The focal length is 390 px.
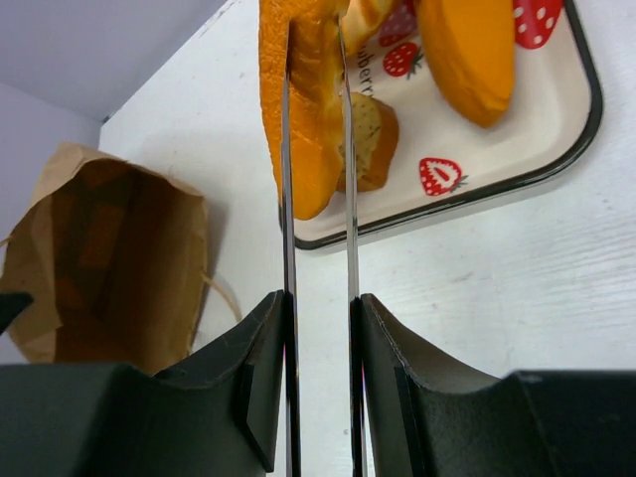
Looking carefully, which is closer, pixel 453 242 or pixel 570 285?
pixel 570 285

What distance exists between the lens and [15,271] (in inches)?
14.00

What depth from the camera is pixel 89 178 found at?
0.536 m

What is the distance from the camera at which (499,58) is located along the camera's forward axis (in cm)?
24.3

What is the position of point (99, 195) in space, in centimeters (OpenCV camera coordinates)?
(-32.4, -7.1, 55.5)

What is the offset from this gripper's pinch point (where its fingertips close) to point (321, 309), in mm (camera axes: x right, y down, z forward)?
(-3, 39, 194)

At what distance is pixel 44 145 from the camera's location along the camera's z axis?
0.767 meters

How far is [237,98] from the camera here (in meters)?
0.503

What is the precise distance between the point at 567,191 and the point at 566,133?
0.036m

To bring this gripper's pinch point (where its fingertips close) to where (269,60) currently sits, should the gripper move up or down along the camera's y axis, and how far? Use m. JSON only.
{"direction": "up", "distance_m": 0.096}

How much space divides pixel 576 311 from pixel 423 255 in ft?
0.339

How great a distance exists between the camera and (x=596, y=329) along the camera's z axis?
0.214 m

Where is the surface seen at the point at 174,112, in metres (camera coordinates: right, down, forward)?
(-0.240, -0.209, 0.616)

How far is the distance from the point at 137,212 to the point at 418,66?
42.9 centimetres

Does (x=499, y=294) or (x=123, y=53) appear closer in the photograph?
(x=499, y=294)

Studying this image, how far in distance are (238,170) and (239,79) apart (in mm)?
135

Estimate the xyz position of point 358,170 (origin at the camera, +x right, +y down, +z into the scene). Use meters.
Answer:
(0.025, -0.059, 0.309)

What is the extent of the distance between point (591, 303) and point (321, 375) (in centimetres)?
20.4

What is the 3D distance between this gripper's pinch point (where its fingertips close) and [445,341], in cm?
15.3

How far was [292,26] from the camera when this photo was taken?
0.156 metres

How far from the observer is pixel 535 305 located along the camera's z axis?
23.7 cm

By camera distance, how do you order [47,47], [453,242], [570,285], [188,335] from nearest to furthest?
[570,285]
[453,242]
[188,335]
[47,47]

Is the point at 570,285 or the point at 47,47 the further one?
the point at 47,47

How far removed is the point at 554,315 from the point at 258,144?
348mm

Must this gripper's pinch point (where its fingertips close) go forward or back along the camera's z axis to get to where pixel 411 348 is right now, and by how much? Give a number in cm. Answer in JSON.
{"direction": "back", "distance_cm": 5.4}

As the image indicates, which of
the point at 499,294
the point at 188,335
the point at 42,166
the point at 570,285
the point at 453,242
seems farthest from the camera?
the point at 42,166

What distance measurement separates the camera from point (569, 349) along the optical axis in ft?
0.723
